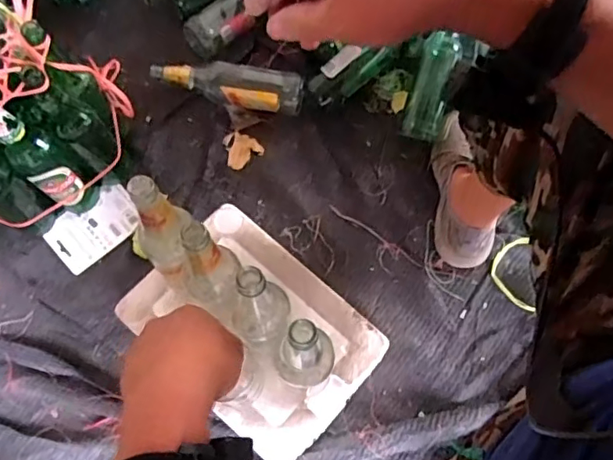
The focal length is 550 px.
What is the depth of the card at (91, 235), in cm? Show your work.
Edge pixels: (55, 254), (130, 199)
Physical size: about 15.6 cm
Apparent size = sqrt((130 - 55)^2 + (254 - 199)^2) = 93 px
Depth = focal length * physical size / apparent size = 550 * 15.6 / 93 = 92.3 cm
